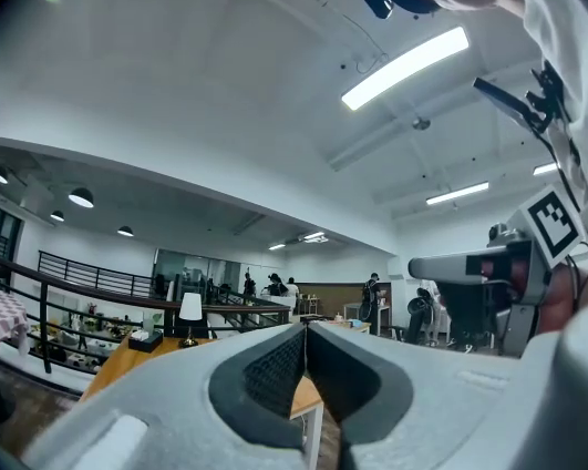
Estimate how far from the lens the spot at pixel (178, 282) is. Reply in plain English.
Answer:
Relative to the camera, the spot at pixel (178, 282) sits at a depth of 5.53 m.
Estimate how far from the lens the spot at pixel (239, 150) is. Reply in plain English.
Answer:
Relative to the camera, the spot at pixel (239, 150) sits at a depth of 1.98 m.
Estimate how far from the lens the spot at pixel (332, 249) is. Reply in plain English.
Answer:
Relative to the camera, the spot at pixel (332, 249) sits at a depth of 6.03 m.
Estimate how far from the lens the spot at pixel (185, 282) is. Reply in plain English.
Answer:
Relative to the camera, the spot at pixel (185, 282) sits at a depth of 5.70 m.
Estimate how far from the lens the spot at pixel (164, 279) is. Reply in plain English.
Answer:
Relative to the camera, the spot at pixel (164, 279) sits at a depth of 5.31 m.
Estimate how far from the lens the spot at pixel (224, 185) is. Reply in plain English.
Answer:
Relative to the camera, the spot at pixel (224, 185) sits at a depth of 1.76 m.
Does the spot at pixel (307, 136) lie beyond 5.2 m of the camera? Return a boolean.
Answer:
False
